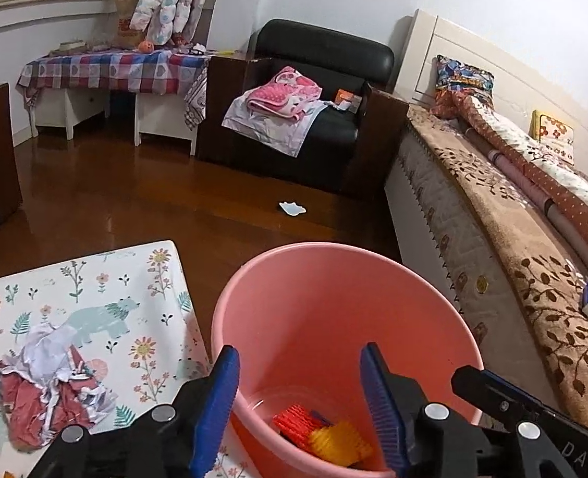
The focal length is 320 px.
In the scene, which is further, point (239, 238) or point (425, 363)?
point (239, 238)

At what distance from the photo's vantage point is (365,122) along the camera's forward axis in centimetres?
131.9

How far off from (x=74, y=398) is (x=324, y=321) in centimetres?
26.7

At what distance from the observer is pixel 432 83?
1.660m

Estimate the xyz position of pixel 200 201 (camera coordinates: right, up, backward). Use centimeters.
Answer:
(-38.5, 15.9, -128.7)

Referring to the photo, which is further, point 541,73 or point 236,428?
point 541,73

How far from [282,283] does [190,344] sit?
10.8 centimetres

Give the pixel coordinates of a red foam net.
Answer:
(296, 423)

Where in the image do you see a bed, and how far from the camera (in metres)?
[540, 252], 0.498 metres

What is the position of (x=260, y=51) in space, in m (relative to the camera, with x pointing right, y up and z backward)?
(-0.200, 1.121, -1.676)

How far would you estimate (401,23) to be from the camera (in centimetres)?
160.9

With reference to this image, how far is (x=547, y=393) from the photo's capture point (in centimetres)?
30.6

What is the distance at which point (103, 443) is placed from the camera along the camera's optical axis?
0.061 metres

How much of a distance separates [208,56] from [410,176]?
1.054 m

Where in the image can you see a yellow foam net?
(340,443)

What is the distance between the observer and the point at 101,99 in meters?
1.755

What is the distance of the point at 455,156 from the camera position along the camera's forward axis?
91.5cm

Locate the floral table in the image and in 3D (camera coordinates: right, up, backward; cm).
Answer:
(138, 294), at (-13.3, -4.5, -25.0)

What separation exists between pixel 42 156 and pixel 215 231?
125.4cm

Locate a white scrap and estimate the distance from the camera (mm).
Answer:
(291, 207), 1364 mm

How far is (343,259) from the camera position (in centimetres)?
31.5

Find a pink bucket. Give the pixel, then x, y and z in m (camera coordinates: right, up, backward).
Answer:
(331, 283), at (0.039, -0.046, -0.325)

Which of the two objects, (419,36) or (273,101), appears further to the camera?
(419,36)
